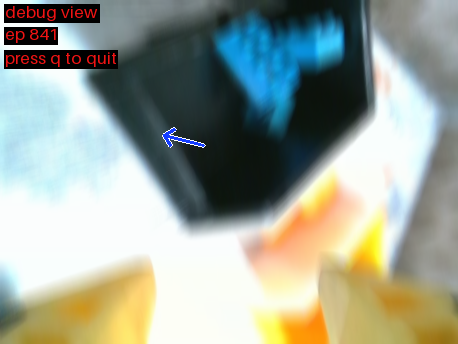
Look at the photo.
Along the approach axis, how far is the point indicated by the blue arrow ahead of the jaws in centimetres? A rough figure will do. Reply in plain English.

About 8 cm, forward only.

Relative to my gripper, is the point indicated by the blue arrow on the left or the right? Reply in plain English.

Easy: left.

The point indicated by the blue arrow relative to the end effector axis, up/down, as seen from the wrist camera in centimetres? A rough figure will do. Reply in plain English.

Just 2 cm up.

